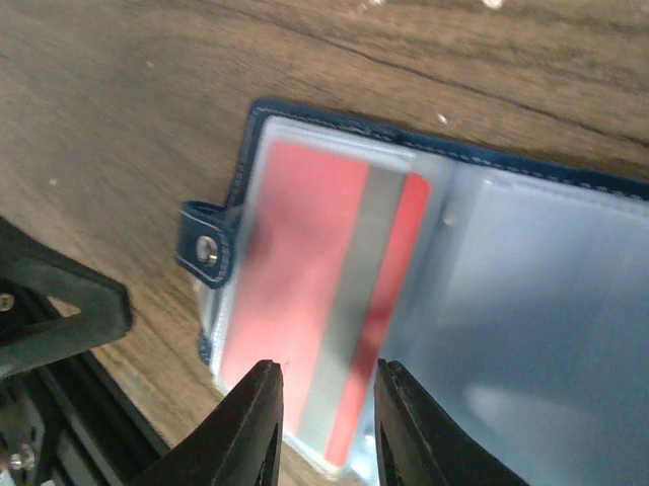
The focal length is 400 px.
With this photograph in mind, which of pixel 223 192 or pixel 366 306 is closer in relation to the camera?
pixel 366 306

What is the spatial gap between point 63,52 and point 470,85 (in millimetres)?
226

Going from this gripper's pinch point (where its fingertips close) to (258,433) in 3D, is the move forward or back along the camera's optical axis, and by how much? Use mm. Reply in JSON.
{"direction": "back", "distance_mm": 31}

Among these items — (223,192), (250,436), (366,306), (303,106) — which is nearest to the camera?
(250,436)

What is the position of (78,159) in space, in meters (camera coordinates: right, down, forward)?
(-0.133, -0.046, 0.214)

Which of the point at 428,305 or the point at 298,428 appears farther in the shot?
the point at 298,428

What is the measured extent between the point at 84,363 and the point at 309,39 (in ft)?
0.73

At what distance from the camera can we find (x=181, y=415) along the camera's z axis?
17.4cm

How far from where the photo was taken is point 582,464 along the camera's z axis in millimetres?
84

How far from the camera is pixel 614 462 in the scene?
3.21 inches

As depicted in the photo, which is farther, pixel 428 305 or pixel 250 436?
pixel 428 305

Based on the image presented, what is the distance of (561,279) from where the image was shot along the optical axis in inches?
3.24

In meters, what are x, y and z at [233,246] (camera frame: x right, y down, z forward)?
(-0.026, 0.001, 0.118)

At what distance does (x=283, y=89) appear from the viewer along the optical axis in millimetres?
134

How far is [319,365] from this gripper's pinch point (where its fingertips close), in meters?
0.02

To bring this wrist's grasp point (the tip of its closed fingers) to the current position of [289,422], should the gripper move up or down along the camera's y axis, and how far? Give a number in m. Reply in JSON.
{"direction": "down", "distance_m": 0.022}

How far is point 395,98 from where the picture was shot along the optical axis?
11.2 cm

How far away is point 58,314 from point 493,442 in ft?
0.81

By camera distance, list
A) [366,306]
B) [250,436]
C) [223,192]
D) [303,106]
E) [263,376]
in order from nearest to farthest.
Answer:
[250,436], [263,376], [366,306], [303,106], [223,192]

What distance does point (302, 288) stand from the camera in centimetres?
11.7

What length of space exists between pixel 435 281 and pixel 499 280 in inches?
0.57

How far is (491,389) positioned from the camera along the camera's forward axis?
9.3 cm

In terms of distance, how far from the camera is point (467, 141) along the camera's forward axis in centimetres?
10.2

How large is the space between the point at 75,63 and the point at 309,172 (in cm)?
17.9

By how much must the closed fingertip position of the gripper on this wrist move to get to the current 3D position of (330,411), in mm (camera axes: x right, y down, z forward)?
(1, 15, 20)

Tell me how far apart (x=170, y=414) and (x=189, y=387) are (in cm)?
2.1

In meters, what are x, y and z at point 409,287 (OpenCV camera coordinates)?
(0.022, 0.011, 0.100)
